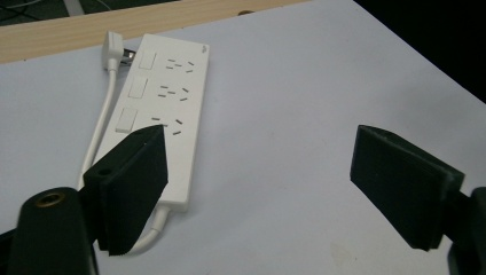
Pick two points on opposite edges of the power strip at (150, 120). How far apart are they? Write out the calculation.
Real size ≈ 8.4 cm
Edges: (113, 115), (198, 127)
Apparent size = √((198 − 113)² + (127 − 115)²) = 86 px
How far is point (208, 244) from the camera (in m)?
0.22
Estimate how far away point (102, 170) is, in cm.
7.1
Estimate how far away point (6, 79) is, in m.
0.27
